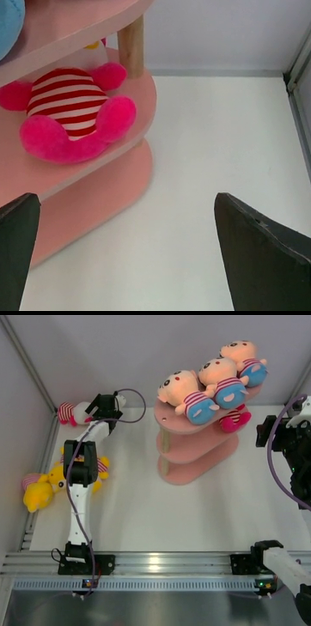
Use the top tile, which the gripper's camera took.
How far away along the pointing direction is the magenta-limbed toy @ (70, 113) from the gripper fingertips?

15.8 centimetres along the approach axis.

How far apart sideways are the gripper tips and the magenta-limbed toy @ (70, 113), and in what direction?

Looks like 5.7 centimetres left.

